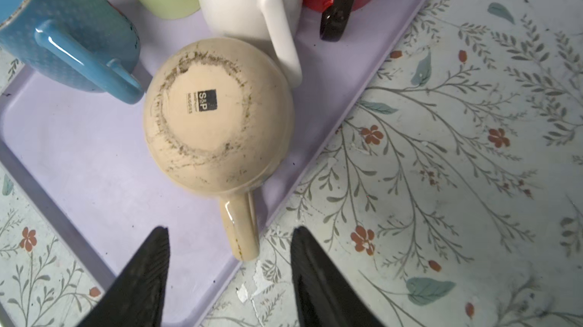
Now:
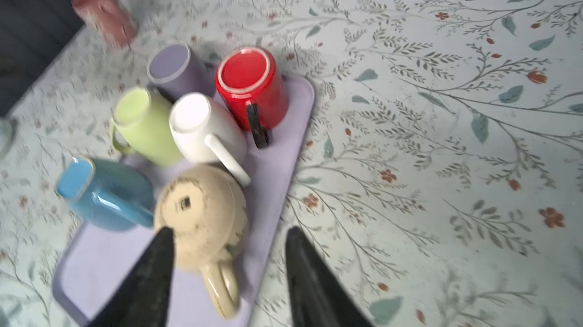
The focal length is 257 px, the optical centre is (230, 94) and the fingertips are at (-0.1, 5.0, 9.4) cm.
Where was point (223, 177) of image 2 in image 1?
[274, 71]
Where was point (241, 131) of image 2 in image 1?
out of view
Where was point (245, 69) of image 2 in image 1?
out of view
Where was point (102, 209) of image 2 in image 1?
[52, 56]
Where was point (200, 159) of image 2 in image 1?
[232, 27]
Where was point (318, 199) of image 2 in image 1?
[383, 137]
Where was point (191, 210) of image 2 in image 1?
[219, 116]
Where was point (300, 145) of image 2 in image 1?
[383, 52]
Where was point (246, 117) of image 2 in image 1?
out of view
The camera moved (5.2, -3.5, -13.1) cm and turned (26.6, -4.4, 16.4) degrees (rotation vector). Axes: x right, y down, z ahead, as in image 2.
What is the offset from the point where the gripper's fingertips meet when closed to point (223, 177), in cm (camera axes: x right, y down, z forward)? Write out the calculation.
Same point in image 1: (274, 71)
Lens distortion: small
Corrected for the turn = (274, 71) rotated by (-26.6, 4.4, -16.4) degrees = (307, 178)
Disparity in x = 307 − 223 = 84 px
Pixels from centre = 307 − 230 = 77 px
Depth = (focal length × move right − pixels from centre × move ahead) ÷ disparity = (257 × 5.2 − 77 × (-13.1)) ÷ 84 = (1336.4 − (-1008.7)) ÷ 84 = 2345.1 ÷ 84 = 27.9 cm
Right of the camera ≈ -0.8 cm
Down from the camera ≈ 8.5 cm
From the fingertips = (right, down, depth) − fingertips = (-0.8, 8.5, 27.9) − (-0.1, 5.0, 9.4) = (-0.7, 3.5, 18.5) cm
Is that point where the fingertips would close? no
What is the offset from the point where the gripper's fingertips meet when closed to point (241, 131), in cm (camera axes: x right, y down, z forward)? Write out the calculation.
Same point in image 1: out of view, so can't triangulate
Depth by eye ≈ 35.0 cm
Right of the camera ≈ 1.4 cm
Down from the camera ≈ 4.8 cm
From the fingertips = (right, down, depth) − fingertips = (1.4, 4.8, 35.0) − (-0.1, 5.0, 9.4) = (1.5, -0.2, 25.6) cm
Is that point where the fingertips would close? no
